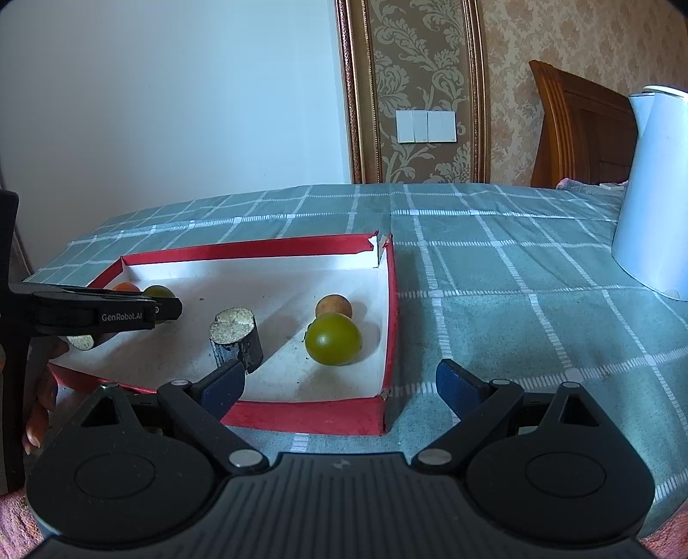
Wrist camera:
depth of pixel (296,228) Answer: Depth: 42.7 cm.
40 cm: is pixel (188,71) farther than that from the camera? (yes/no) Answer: yes
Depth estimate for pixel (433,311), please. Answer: Around 25.0 cm.
